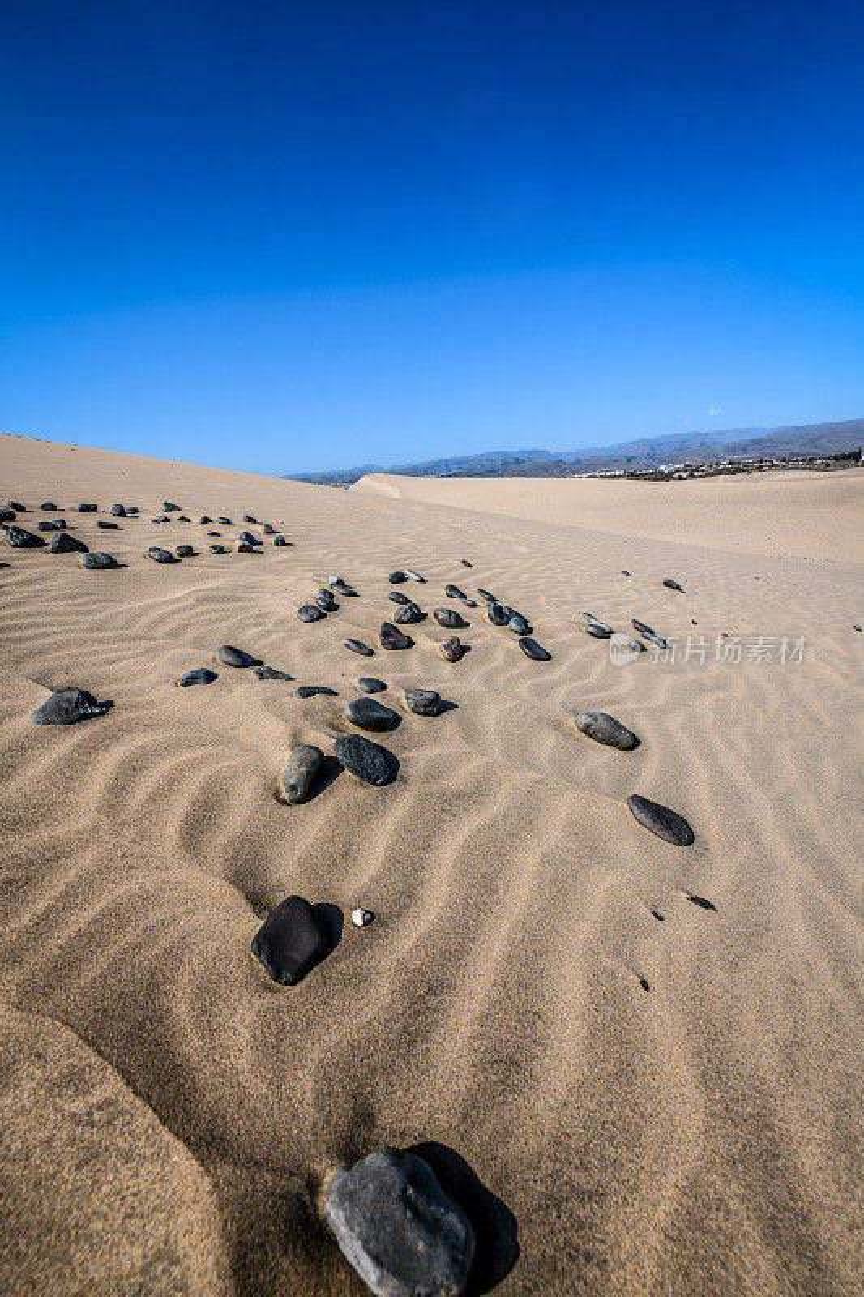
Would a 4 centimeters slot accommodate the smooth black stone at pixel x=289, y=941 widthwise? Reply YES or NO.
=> NO
